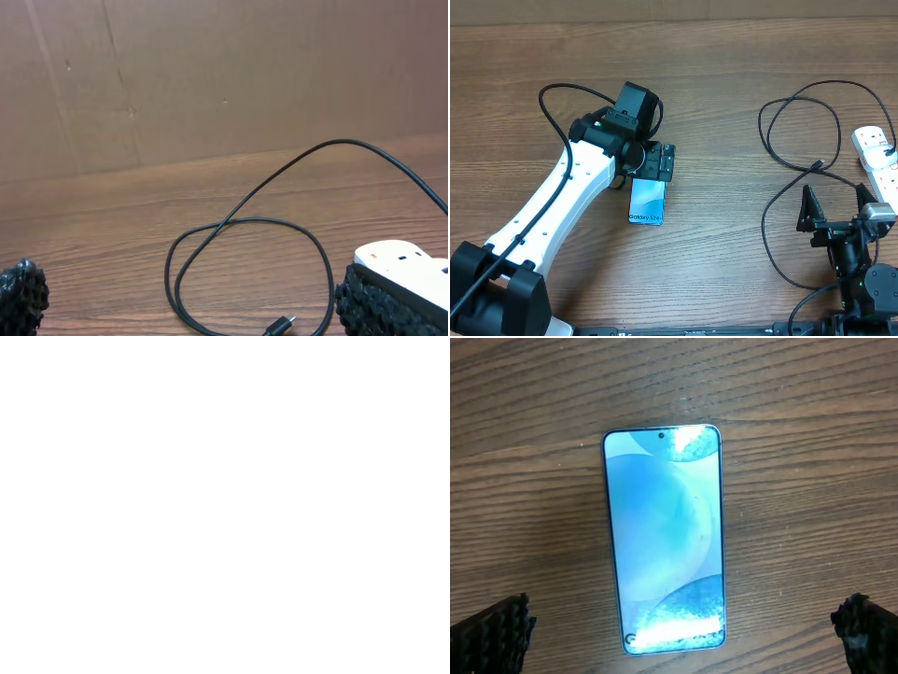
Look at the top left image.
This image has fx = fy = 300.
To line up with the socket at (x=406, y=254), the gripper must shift right.
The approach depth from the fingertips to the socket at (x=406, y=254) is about 0.161 meters.
